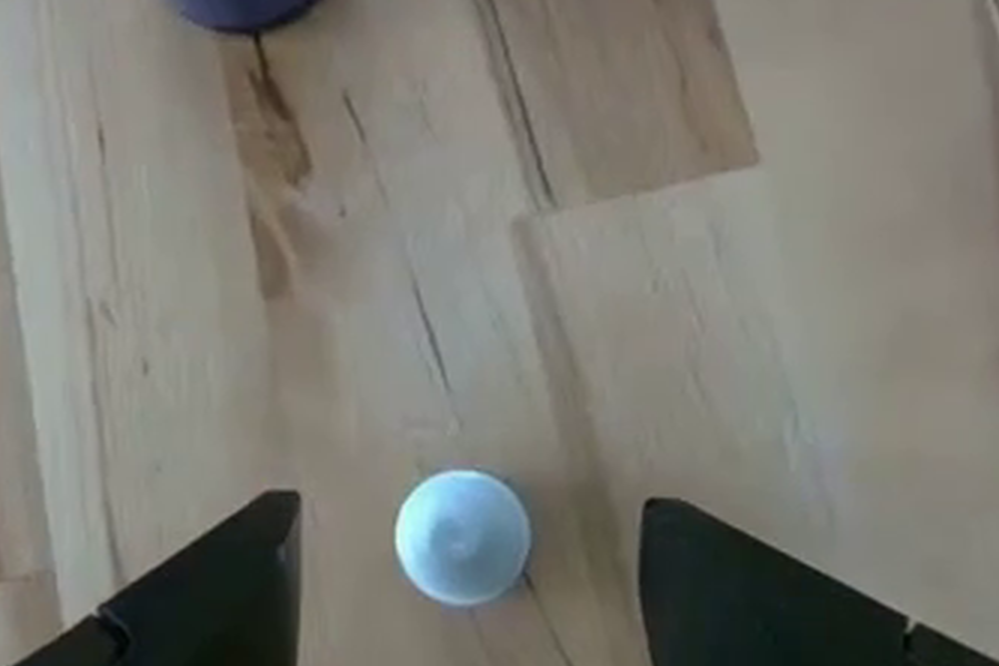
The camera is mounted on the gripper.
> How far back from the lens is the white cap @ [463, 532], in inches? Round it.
The camera is 5 inches from the white cap @ [463, 532].
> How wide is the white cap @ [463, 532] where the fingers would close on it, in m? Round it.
It's about 0.02 metres across.
